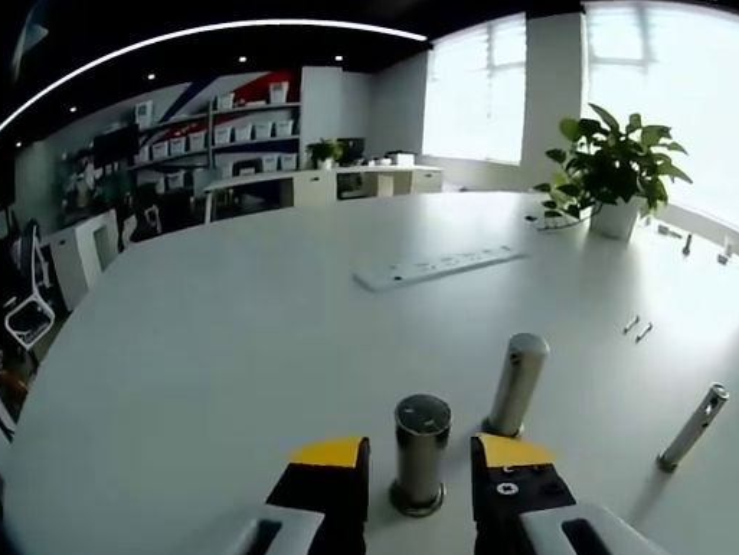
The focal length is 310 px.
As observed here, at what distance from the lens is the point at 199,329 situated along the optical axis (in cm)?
26.5

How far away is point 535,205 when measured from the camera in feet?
3.166

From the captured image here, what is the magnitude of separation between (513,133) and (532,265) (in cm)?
310.1

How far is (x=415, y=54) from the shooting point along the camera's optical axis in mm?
3953

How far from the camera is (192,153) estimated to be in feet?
13.899

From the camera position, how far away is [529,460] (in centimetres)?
7.4

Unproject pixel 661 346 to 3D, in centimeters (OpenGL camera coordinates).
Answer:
(29.4, -6.4, -19.7)

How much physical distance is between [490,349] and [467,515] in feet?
0.466

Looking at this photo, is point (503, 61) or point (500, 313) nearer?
point (500, 313)

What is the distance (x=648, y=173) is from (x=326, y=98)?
5582 mm

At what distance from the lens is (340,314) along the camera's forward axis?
0.934 ft

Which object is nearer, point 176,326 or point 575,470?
point 575,470

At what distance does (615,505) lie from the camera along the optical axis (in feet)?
0.274

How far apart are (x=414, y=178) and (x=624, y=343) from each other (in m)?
3.185

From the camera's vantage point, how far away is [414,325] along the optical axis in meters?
0.264

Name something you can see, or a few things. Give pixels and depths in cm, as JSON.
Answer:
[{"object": "end metal pin", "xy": [419, 451], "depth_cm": 9.0}]

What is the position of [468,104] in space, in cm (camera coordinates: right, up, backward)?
(115.0, 220.6, -324.7)

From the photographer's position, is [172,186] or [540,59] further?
[172,186]
